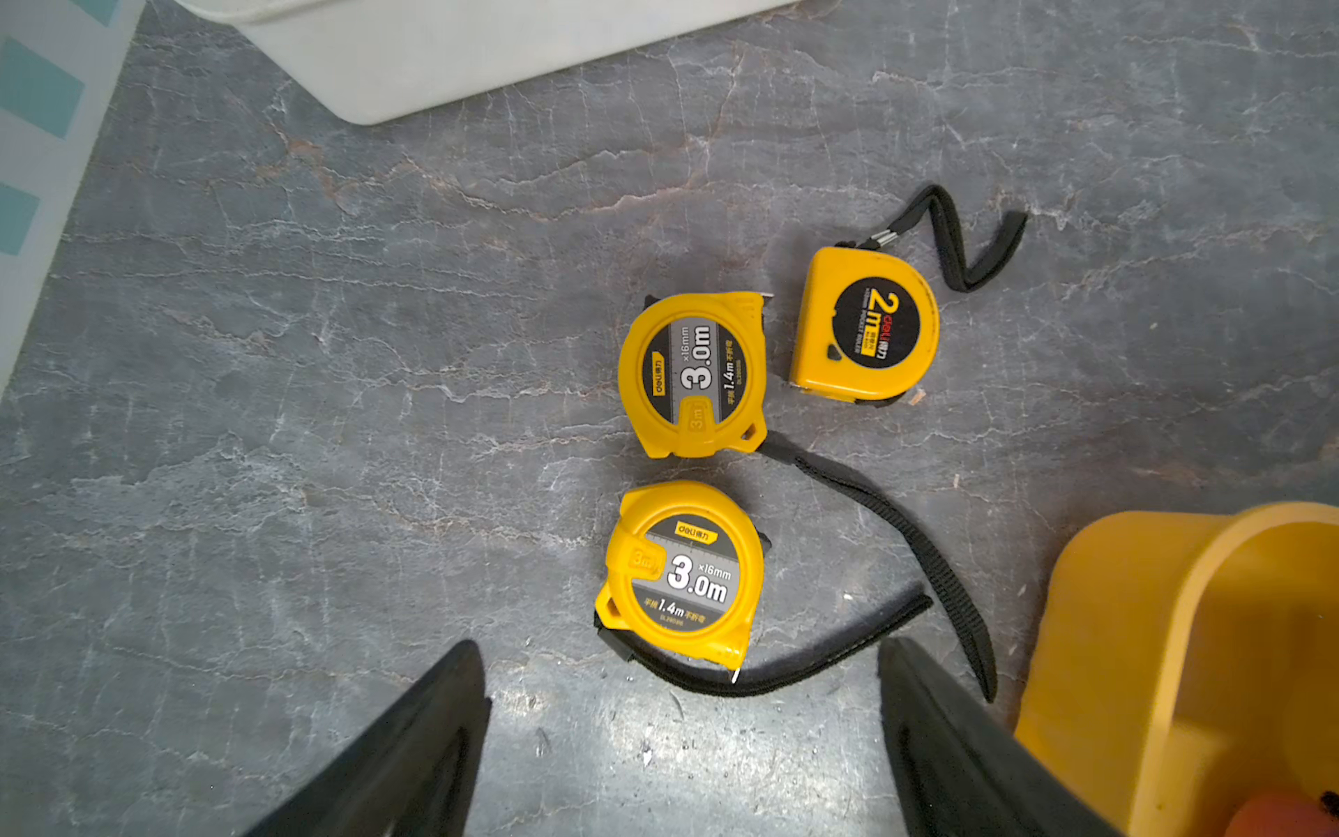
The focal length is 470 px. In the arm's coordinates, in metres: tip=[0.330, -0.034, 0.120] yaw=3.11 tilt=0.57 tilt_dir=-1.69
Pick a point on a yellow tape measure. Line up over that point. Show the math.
Yellow tape measure: at (681, 591)
Where the gripper would land: (665, 575)
Error right in the picture ≈ 0.006 m
Error up in the picture ≈ -0.005 m
Picture right, in the arm's axes = (cos(yaw), sin(yaw)) = (cos(3.11), sin(3.11)) = (-1.000, 0.032)
Picture up, in the arm's axes = (-sin(yaw), cos(yaw)) = (-0.032, -1.000)
Move = error right × picture right + error up × picture up = 0.006 × (-1.000, 0.032) + (-0.005) × (-0.032, -1.000) = (-0.006, 0.005) m
Goal = tip + move = (0.330, -0.034) + (-0.006, 0.005) = (0.324, -0.029) m
Distance to move = √((-0.006)² + 0.005²) = 0.008 m
Already lined up (within 0.02 m)? 0.008 < 0.02, so yes
